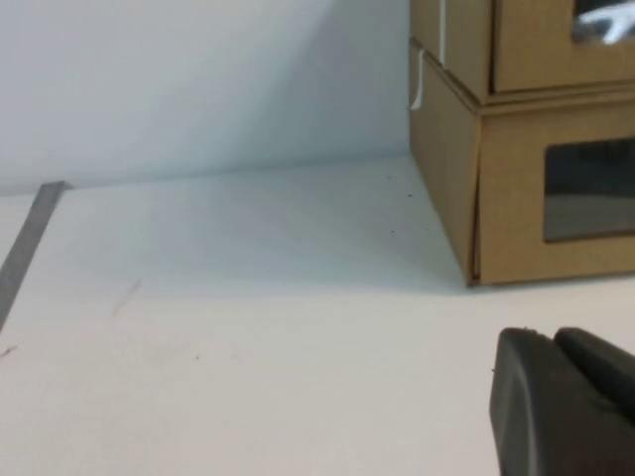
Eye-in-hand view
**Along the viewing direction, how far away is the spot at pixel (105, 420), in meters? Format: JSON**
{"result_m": 0.355}

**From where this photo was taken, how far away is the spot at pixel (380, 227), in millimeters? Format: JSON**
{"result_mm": 534}

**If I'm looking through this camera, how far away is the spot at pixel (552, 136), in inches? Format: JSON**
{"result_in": 15.2}

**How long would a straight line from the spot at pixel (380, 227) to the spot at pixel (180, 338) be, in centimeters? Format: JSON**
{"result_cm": 20.8}

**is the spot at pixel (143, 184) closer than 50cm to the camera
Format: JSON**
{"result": false}

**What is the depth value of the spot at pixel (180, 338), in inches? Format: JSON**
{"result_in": 16.4}

